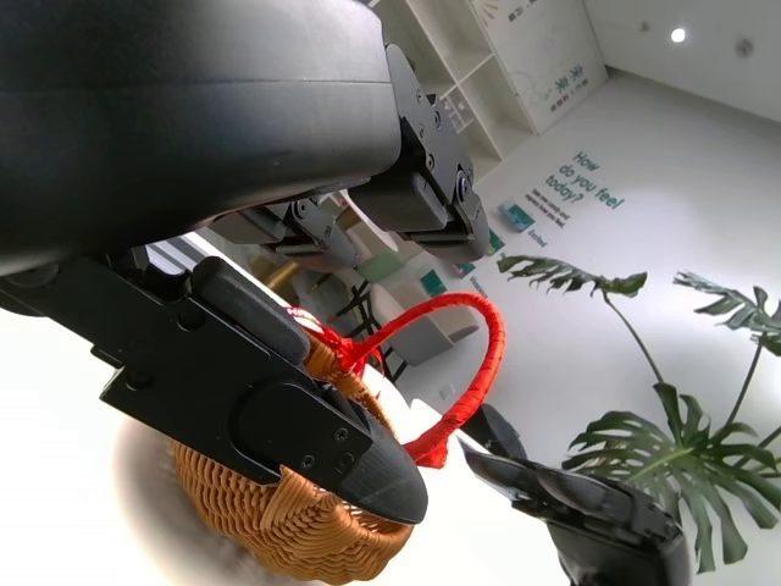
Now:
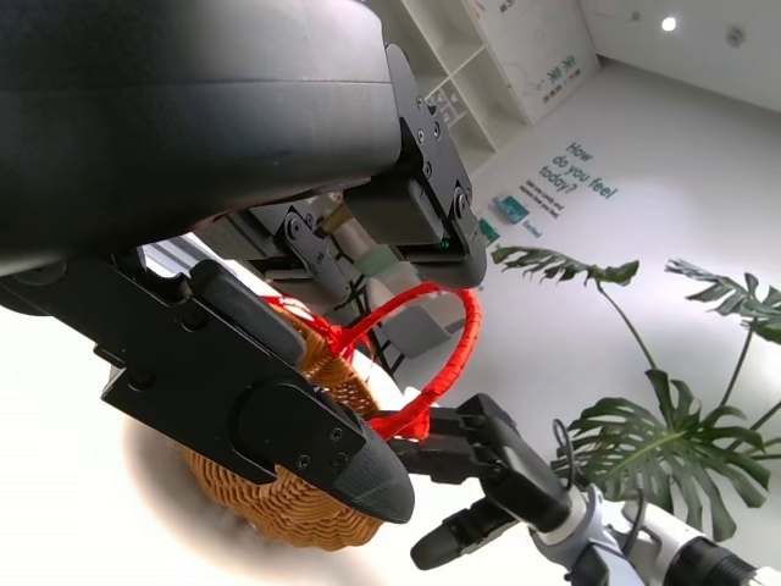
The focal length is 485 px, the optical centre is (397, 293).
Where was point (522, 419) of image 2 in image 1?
[524, 429]
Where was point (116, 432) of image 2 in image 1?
[108, 449]
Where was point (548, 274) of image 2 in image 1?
[555, 283]
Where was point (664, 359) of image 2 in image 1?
[671, 373]
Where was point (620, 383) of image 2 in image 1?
[626, 397]
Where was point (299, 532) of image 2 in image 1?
[303, 567]
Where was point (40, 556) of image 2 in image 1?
out of view
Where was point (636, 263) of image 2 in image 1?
[644, 274]
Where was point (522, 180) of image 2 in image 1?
[528, 188]
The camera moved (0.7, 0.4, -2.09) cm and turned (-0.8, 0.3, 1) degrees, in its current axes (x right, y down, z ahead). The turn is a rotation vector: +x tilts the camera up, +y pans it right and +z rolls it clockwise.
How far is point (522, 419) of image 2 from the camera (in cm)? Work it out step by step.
In image 1: (524, 429)
Lens distortion: small
Without the rotation = (524, 429) rotated by (0.8, -0.3, -1) degrees = (523, 419)
Disparity in x = 523 - 522 = 1 px, too small to triangulate
Depth ≈ 270.3 cm
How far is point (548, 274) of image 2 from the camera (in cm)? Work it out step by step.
In image 1: (555, 283)
Lens distortion: small
Without the rotation = (555, 283) rotated by (0.8, -0.3, -1) degrees = (552, 274)
Disparity in x = 552 - 548 = 4 px, too small to triangulate
Depth ≈ 194.2 cm
